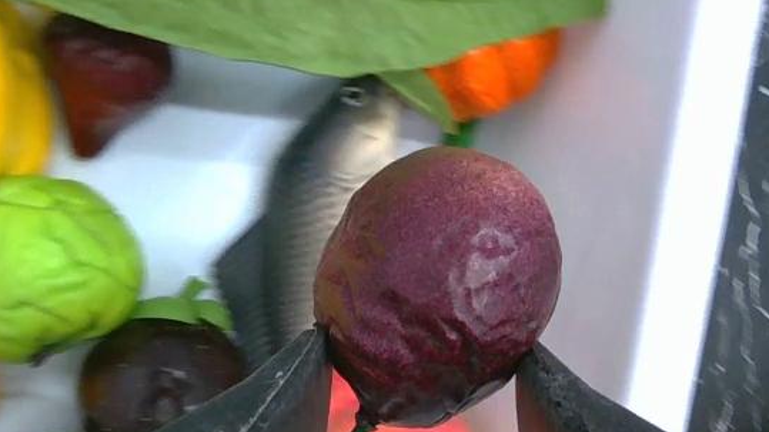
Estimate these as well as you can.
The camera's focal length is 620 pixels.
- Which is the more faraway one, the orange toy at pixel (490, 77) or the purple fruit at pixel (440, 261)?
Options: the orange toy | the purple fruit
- the orange toy
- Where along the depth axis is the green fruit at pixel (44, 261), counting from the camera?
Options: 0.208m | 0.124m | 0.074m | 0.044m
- 0.208m
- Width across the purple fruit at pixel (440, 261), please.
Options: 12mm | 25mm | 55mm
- 55mm
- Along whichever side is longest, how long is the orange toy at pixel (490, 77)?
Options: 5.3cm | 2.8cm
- 5.3cm
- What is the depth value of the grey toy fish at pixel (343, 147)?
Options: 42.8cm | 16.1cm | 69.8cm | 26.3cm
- 26.3cm
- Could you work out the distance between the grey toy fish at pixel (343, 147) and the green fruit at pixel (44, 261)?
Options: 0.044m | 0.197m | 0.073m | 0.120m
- 0.120m
